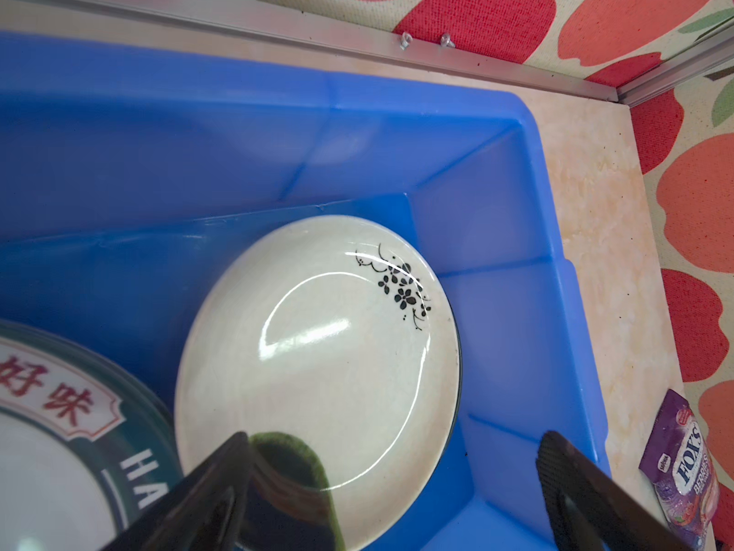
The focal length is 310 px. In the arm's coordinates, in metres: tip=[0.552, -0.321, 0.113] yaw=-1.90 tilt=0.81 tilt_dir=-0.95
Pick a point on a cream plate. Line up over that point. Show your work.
Cream plate: pixel (321, 364)
Going straight down, the gripper lands at: (315, 397)
Offset right in the image ≈ 0.002 m
Offset up in the image ≈ 0.016 m
Image right, in the arm's axes = (cos(yaw), sin(yaw)) = (cos(-1.90), sin(-1.90)) = (-0.323, -0.946)
Image up, in the arm's axes = (-sin(yaw), cos(yaw)) = (0.946, -0.323)
Move = offset right * image right + offset up * image up = 0.002 * (-0.323, -0.946) + 0.016 * (0.946, -0.323) = (0.014, -0.007) m
Target = tip + move = (0.552, -0.321) + (0.014, -0.007) = (0.566, -0.328) m
Distance to move = sqrt(0.014^2 + (-0.007)^2) = 0.016 m
Lined up already (within 0.02 m)? 0.016 < 0.02, so yes
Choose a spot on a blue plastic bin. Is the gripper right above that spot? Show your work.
Blue plastic bin: pixel (138, 157)
Going straight down, the gripper lands at: (315, 397)
Offset right in the image ≈ -0.072 m
Offset up in the image ≈ 0.079 m
Image right, in the arm's axes = (cos(yaw), sin(yaw)) = (cos(-1.90), sin(-1.90)) = (-0.323, -0.946)
Image up, in the arm's axes = (-sin(yaw), cos(yaw)) = (0.946, -0.323)
Move = offset right * image right + offset up * image up = -0.072 * (-0.323, -0.946) + 0.079 * (0.946, -0.323) = (0.098, 0.043) m
Target = tip + move = (0.552, -0.321) + (0.098, 0.043) = (0.650, -0.278) m
Distance to move = sqrt(0.098^2 + 0.043^2) = 0.107 m
Lined up (within 0.02 m)? 0.107 >= 0.02, so no
